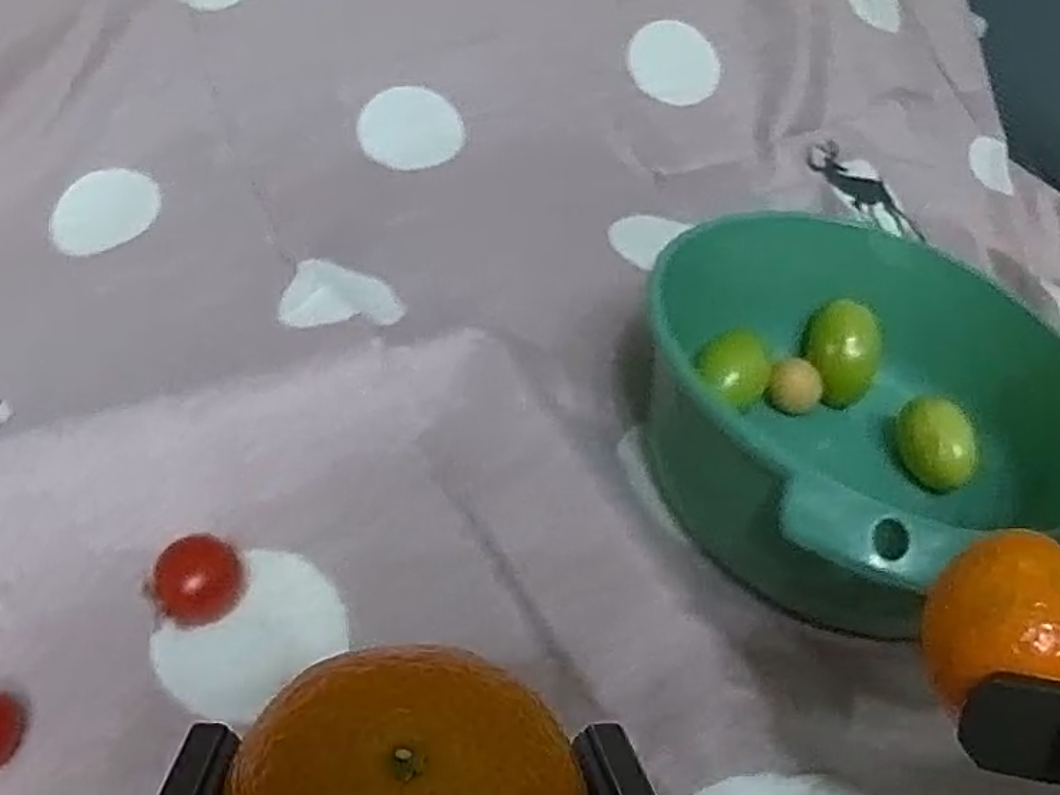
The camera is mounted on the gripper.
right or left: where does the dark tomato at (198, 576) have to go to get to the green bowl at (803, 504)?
Right.

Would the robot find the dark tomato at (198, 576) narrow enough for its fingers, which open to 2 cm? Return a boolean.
False

